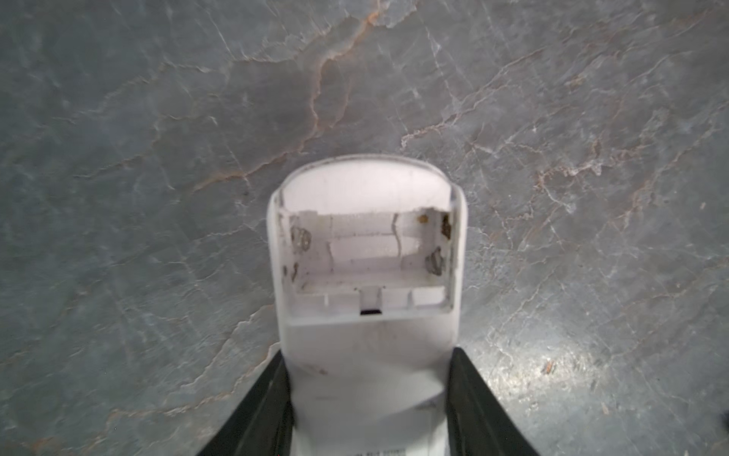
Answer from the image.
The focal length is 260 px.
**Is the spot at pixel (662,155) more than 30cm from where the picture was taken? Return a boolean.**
False

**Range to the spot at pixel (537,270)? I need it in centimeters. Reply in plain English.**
Around 15cm.

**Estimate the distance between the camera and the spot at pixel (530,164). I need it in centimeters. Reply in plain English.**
Depth: 14cm.

